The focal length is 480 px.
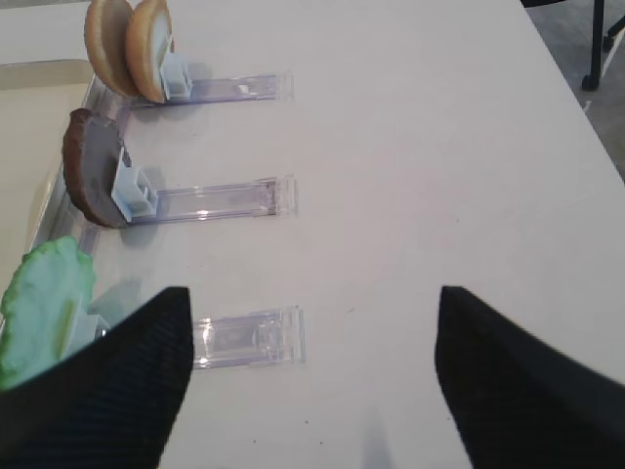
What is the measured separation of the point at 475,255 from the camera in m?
0.363

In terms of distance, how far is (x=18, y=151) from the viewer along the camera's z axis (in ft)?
1.393

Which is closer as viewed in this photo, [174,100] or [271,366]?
[271,366]

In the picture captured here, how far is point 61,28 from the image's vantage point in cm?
55.8

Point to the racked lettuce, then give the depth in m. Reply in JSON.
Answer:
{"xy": [45, 302], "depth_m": 0.263}

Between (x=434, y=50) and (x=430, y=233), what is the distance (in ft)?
0.791

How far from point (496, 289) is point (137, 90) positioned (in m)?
0.340

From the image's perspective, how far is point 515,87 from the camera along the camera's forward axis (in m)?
0.475

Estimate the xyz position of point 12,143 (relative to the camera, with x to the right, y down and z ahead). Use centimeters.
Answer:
(-27.2, -6.9, 43.2)

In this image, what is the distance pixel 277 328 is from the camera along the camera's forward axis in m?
0.332

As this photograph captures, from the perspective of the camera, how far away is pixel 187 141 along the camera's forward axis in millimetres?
439

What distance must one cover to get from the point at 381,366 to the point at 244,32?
1.324 feet

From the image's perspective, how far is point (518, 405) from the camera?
8.2cm

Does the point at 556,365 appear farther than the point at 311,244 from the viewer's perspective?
No

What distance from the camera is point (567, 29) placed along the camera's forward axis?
1734mm

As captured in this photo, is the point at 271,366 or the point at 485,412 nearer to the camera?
the point at 485,412

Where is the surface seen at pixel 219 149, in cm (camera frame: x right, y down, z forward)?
(-8.7, -6.4, 43.3)

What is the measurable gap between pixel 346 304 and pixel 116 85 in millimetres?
265
